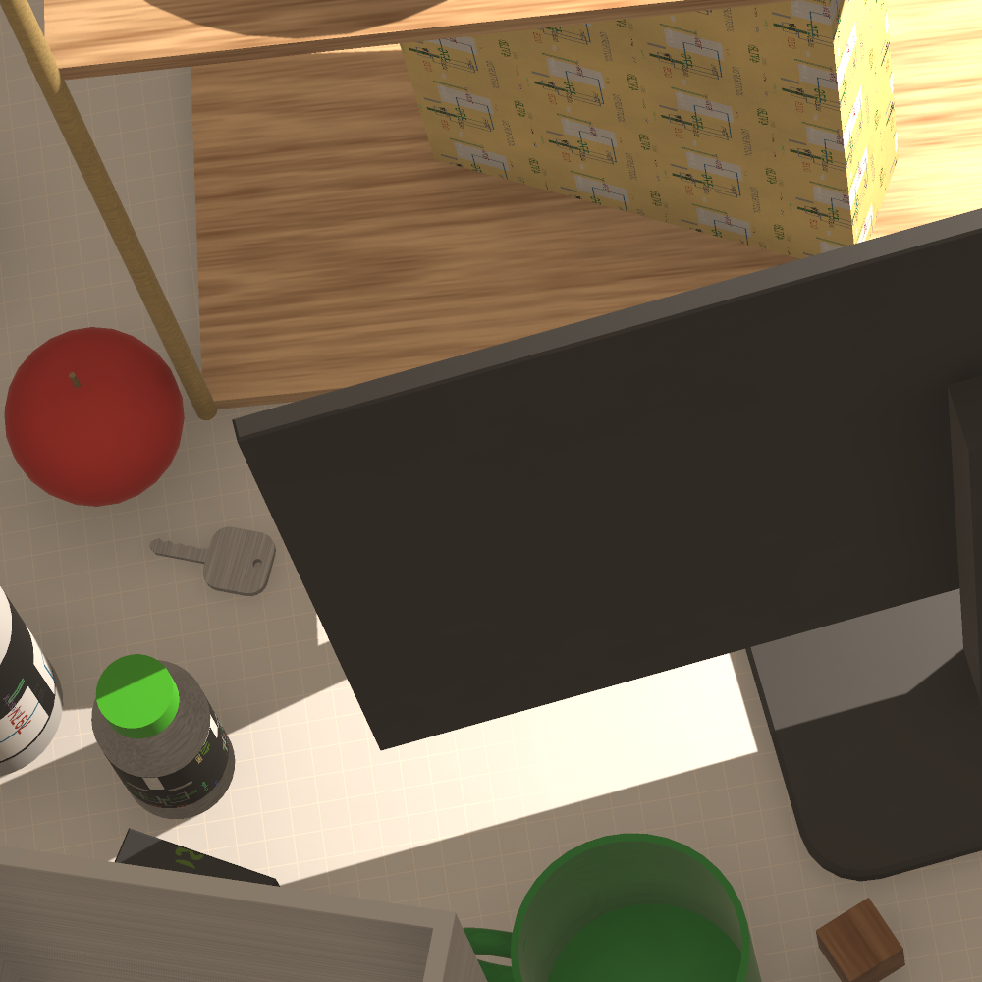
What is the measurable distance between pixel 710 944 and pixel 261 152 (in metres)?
0.395

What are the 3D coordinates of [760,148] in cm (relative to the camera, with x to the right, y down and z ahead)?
(10.5, -13.4, 171.1)

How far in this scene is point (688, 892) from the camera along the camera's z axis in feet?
5.521

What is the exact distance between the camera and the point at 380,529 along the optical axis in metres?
1.476

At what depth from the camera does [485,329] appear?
1.806m

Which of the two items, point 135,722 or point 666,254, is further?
point 666,254

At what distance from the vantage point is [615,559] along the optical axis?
5.098ft

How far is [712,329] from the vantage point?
1.394 metres

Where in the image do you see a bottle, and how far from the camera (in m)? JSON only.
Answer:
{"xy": [162, 736], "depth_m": 1.684}

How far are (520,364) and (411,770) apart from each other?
40.0 cm

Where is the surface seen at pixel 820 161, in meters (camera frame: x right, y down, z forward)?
(0.128, -0.128, 1.703)

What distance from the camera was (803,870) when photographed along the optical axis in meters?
1.715

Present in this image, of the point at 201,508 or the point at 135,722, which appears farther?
the point at 201,508

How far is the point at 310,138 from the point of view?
1847 mm

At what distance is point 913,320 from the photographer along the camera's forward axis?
1427mm

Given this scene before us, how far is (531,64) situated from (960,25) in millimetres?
218

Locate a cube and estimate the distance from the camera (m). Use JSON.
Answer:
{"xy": [860, 945], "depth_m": 1.676}

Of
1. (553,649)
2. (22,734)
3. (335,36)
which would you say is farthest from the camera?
(22,734)

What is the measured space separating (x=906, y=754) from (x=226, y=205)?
0.375 meters
